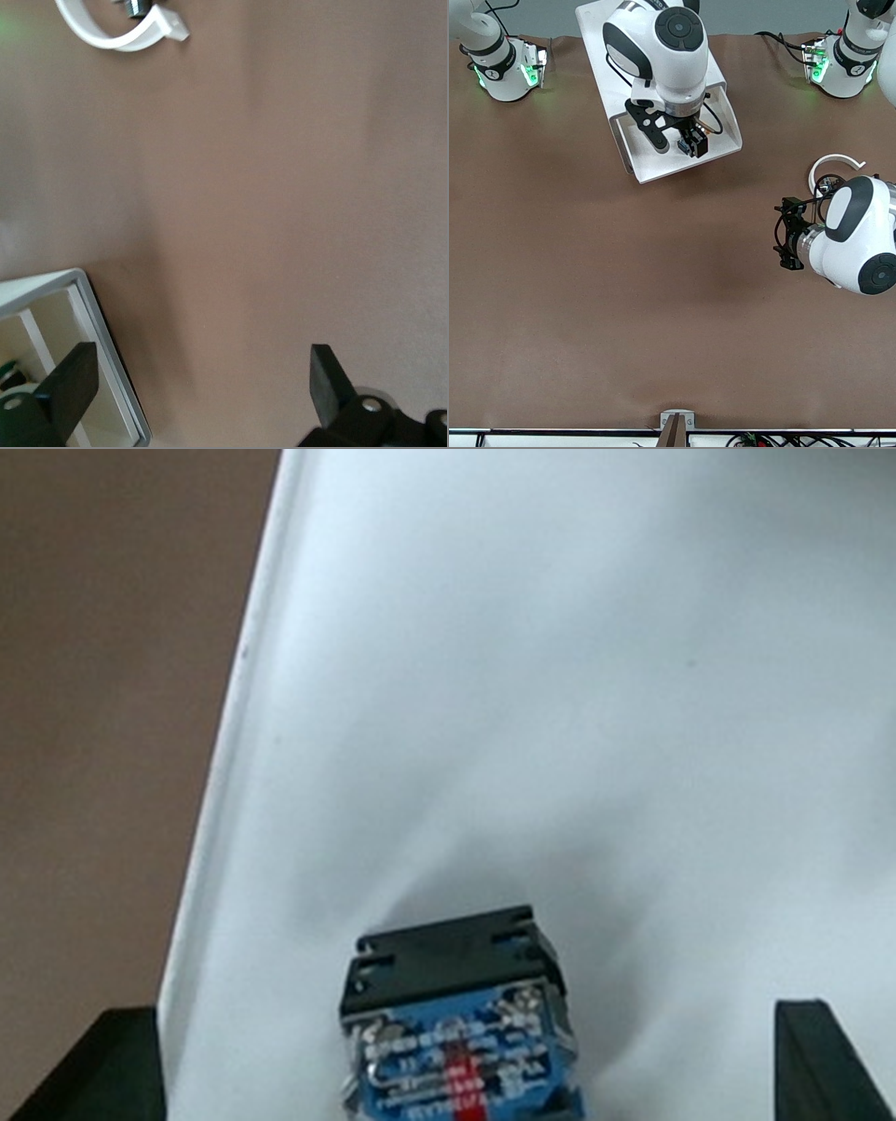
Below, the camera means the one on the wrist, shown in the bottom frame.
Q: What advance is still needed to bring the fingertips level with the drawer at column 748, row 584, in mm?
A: 37 millimeters
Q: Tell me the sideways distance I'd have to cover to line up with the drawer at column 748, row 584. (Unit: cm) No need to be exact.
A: Right 5 centimeters
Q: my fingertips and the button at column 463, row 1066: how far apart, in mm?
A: 15 millimeters
